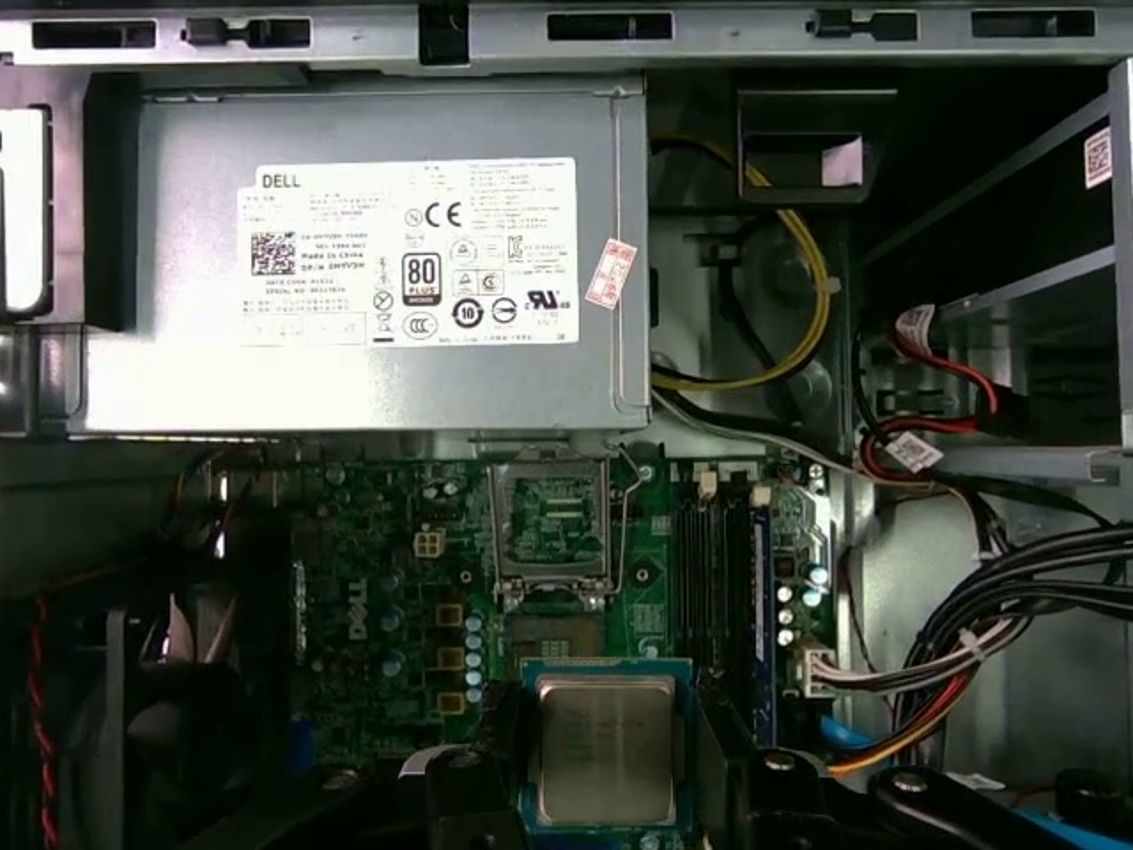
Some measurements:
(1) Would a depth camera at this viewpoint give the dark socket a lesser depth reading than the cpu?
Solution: no
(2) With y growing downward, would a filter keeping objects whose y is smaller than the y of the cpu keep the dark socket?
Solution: yes
